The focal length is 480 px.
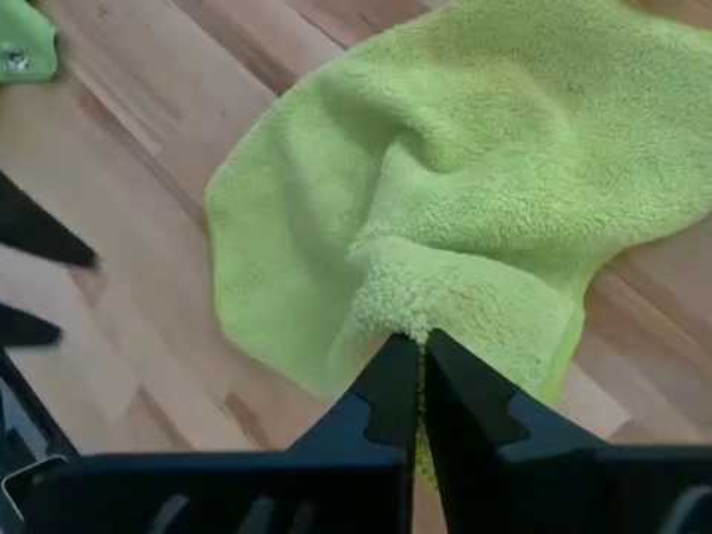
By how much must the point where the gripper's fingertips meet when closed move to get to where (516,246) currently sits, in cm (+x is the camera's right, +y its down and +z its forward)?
(5.3, -2.7, 9.2)

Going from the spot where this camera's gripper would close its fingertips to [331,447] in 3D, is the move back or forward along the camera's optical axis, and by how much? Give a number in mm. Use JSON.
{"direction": "back", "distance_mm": 50}

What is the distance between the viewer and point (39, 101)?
0.368 meters

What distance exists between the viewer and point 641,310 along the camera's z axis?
0.214m

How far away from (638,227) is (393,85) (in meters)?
0.127

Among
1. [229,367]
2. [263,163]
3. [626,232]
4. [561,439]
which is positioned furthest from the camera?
[229,367]

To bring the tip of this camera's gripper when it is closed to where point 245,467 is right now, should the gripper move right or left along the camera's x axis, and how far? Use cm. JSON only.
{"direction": "left", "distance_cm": 2.3}

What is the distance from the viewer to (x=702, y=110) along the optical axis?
194mm

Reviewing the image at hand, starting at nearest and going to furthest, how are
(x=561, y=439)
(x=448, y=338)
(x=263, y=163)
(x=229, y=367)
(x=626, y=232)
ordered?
1. (x=561, y=439)
2. (x=448, y=338)
3. (x=626, y=232)
4. (x=263, y=163)
5. (x=229, y=367)

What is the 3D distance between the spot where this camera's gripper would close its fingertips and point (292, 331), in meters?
0.172

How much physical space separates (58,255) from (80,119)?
0.669 feet

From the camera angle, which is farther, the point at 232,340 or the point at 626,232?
the point at 232,340

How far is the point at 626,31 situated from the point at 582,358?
148 millimetres

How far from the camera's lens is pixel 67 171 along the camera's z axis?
360mm

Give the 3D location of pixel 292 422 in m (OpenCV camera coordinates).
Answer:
(-0.038, 0.095, 0.294)

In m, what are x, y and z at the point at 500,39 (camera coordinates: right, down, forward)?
(0.067, -0.106, 0.220)

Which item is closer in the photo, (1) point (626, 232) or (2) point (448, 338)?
(2) point (448, 338)

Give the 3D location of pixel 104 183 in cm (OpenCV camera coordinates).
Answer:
(-17.8, -5.9, 34.6)

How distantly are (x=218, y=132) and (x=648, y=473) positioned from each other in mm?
306

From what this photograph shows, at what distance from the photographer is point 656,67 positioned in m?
0.199

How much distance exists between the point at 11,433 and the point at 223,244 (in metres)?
0.248

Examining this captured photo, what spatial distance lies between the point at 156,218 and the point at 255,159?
102 millimetres

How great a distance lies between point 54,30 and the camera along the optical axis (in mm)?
351

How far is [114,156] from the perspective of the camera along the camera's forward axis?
340mm

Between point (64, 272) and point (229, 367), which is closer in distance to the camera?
point (229, 367)

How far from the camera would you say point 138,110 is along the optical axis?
1.079 feet

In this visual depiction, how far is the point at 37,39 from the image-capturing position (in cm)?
35.3
